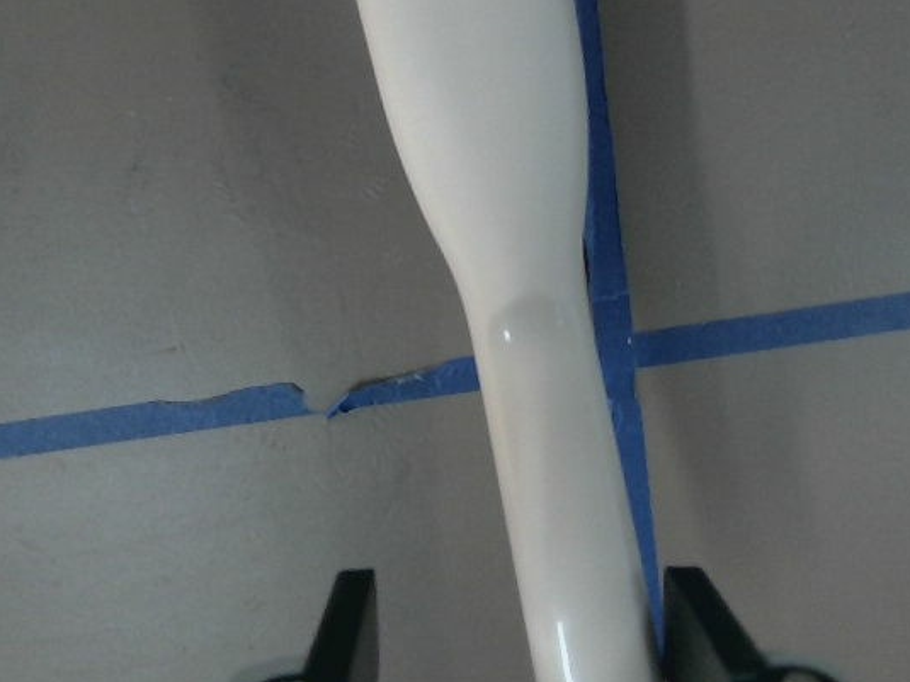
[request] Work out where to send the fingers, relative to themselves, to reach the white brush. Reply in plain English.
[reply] It needs 11mm left, 115mm up and 14mm back.
